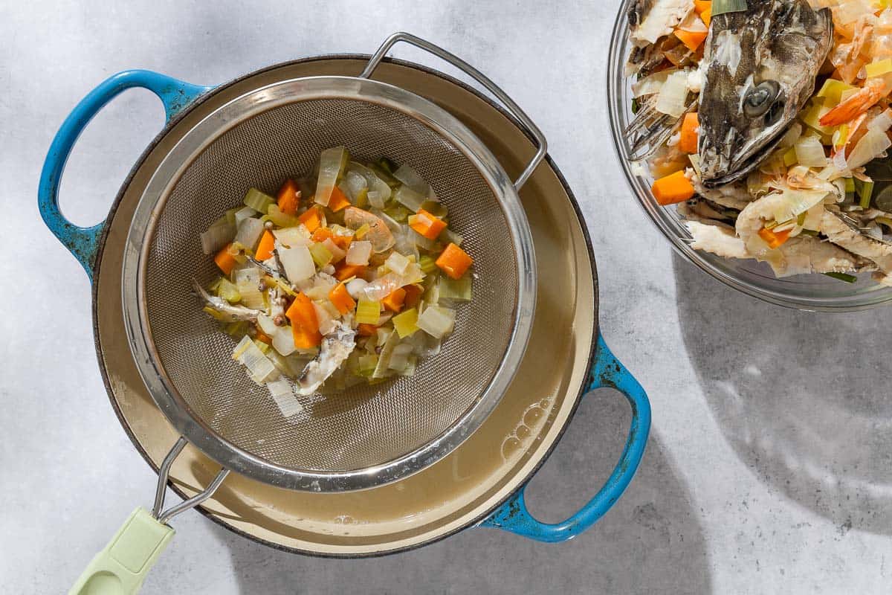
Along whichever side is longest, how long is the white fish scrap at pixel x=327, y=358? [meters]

Roughly 0.041 m.

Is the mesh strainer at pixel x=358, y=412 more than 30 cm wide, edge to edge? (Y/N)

N

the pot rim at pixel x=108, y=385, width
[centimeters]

About 24.2 cm across.

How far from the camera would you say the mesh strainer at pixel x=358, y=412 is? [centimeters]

51.6 cm.

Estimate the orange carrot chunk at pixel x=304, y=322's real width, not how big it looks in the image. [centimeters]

It measures about 1.3 cm.

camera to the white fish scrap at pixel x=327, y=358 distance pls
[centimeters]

That's 49.3 cm.

